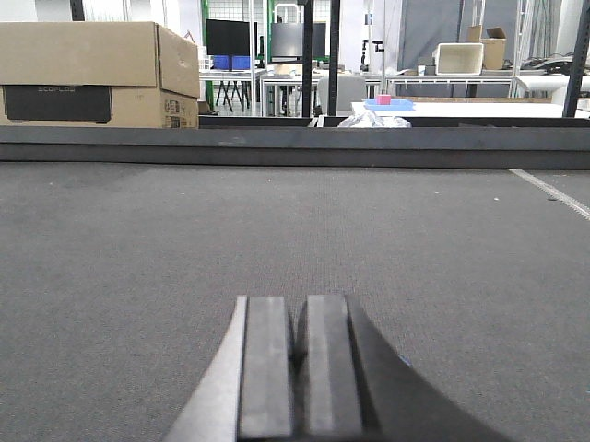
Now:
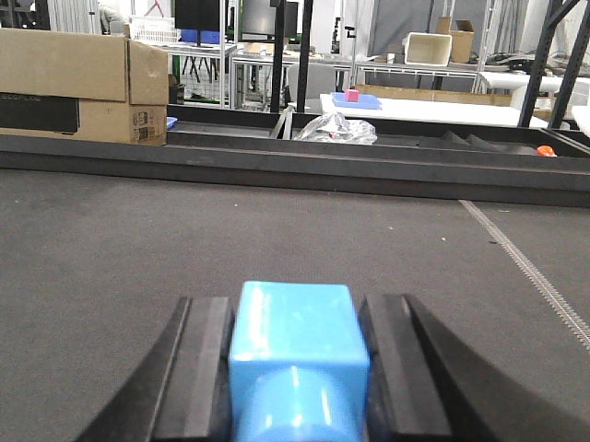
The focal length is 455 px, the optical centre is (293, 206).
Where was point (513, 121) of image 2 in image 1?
[557, 115]
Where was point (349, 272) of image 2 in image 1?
[394, 227]
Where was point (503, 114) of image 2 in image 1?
[545, 109]
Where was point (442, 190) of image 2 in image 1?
[488, 159]
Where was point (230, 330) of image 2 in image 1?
on the gripper
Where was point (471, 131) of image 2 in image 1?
[513, 122]
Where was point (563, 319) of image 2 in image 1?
out of view
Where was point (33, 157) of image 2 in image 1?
[68, 148]
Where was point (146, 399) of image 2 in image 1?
on the gripper
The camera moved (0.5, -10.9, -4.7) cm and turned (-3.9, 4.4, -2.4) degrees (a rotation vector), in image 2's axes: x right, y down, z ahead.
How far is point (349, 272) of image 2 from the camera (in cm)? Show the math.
In image 1: (394, 227)
Lens distortion: small
Corrected for the turn = (394, 227) rotated by (3.9, -4.4, 2.4) degrees = (357, 199)
Parallax in y = 199 - 272 = -73 px
Pixels from centre = 199 - 206 = -7 px
Depth = (focal length × move down - pixels from centre × move ahead) / parallax = (455 × (-10.9) - (-7) × (-4.7)) / (-73) = (-4959.5 - 32.9) / (-73) = -4992.4 / (-73) = 68.4 cm
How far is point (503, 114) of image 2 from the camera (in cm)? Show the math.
In image 1: (545, 109)
Lens distortion: small
Corrected for the turn = (545, 109) rotated by (3.9, -4.4, 2.4) degrees = (509, 90)
Parallax in y = 90 - 114 = -24 px
Pixels from centre = 90 - 206 = -116 px
Depth = (focal length × move down - pixels from centre × move ahead) / parallax = (455 × (-10.9) - (-116) × (-4.7)) / (-24) = (-4959.5 - 545.2) / (-24) = -5504.7 / (-24) = 229.4 cm
